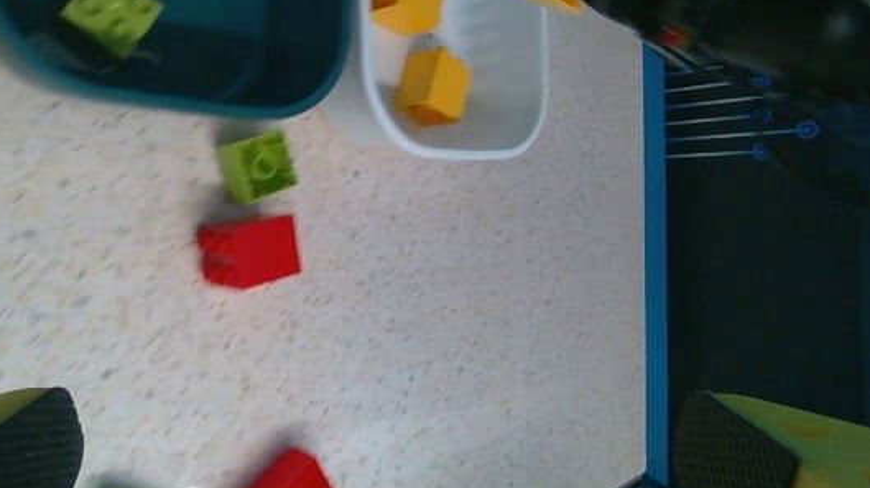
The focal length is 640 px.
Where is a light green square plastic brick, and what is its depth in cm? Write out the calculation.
Pixel: (257, 165)
Opposite edges: (226, 178), (289, 159)
Apparent size = sqrt((289 - 226)**2 + (178 - 159)**2) = 66 px
Actual size ~ 3.5 cm
Depth = focal length * actual size / apparent size = 640 * 3.5 / 66 = 33.9 cm
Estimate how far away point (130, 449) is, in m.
0.303
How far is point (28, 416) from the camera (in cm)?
8.2
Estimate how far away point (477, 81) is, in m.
0.459
